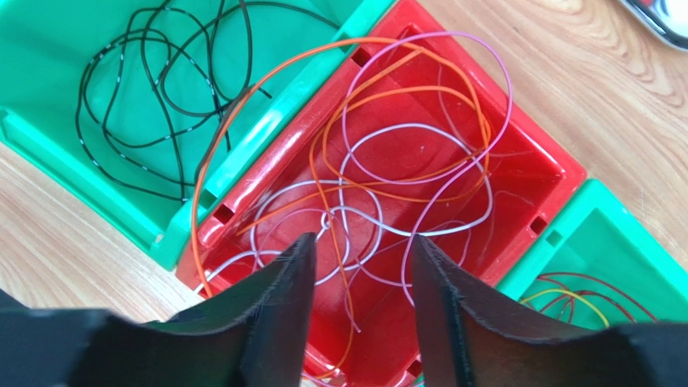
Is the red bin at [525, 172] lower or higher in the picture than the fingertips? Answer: Higher.
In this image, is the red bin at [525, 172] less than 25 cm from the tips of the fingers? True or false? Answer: True.
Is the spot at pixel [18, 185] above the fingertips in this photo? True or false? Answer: True.
